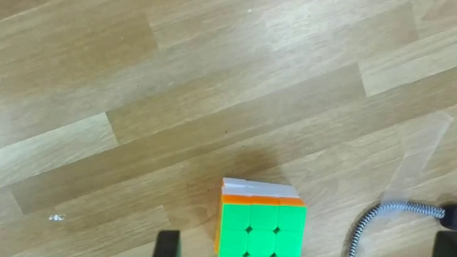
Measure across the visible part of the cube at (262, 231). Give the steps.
True size: about 5.5 cm
Edges: (218, 227), (302, 236)
Size in pixels = sqrt((302 - 218)^2 + (236 - 227)^2) = 84 px
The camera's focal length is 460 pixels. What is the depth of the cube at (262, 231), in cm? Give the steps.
Distance from the camera = focal length * true size / size in pixels = 460 * 5.5 / 84 = 30.1 cm
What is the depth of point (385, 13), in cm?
31.3
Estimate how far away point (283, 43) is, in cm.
31.6
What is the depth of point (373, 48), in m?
0.320
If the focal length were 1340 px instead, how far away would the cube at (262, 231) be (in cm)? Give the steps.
Distance from the camera = focal length * true size / size in pixels = 1340 * 5.5 / 84 = 87.7 cm
